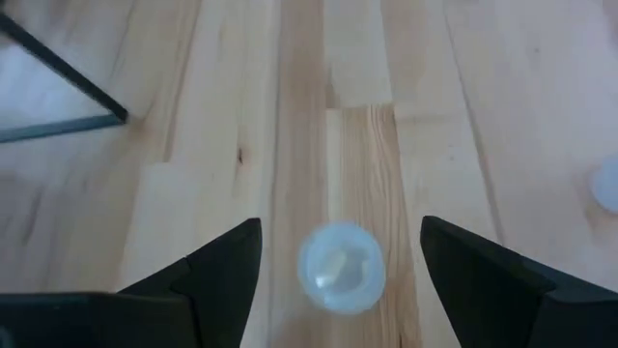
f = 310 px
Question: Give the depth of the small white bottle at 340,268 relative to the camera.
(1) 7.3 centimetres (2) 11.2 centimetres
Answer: 2

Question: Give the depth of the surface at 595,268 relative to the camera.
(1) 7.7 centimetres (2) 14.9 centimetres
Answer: 2

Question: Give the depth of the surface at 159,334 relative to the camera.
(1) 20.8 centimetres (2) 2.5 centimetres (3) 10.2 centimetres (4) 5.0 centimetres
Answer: 4

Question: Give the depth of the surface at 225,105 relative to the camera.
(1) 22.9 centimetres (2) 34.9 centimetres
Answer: 1

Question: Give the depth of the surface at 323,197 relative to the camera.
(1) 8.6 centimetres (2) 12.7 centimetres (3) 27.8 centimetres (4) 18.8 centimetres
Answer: 4

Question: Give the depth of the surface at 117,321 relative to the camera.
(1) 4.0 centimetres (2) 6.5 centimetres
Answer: 1

